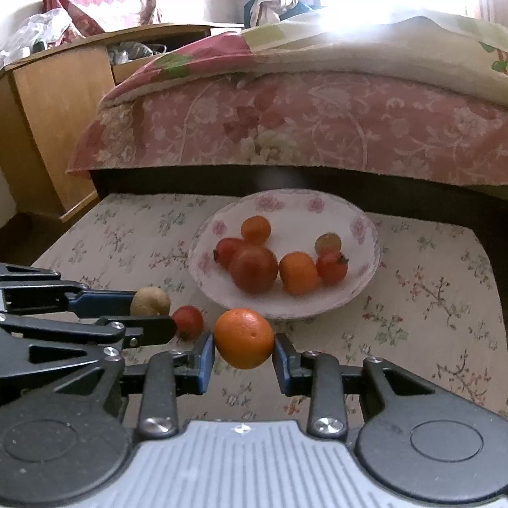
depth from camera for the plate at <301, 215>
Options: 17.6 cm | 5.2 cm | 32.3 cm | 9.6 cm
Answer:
32.3 cm
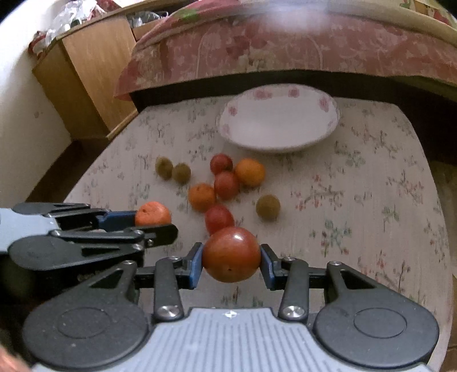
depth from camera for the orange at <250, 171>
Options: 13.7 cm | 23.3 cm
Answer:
23.3 cm
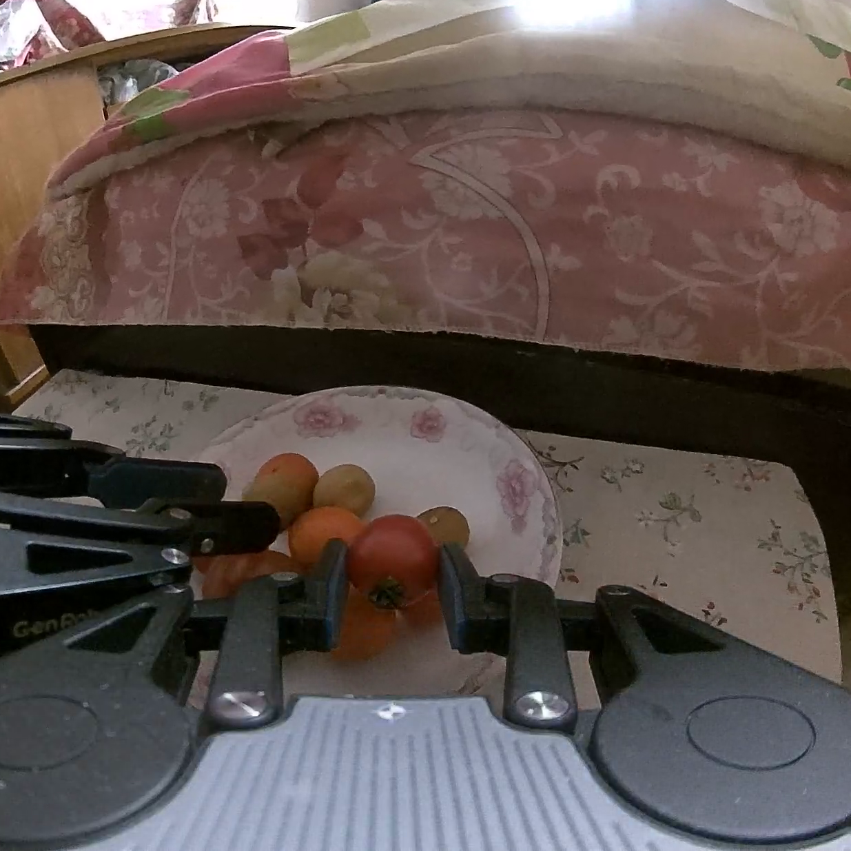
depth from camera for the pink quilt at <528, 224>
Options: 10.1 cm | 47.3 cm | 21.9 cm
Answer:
21.9 cm
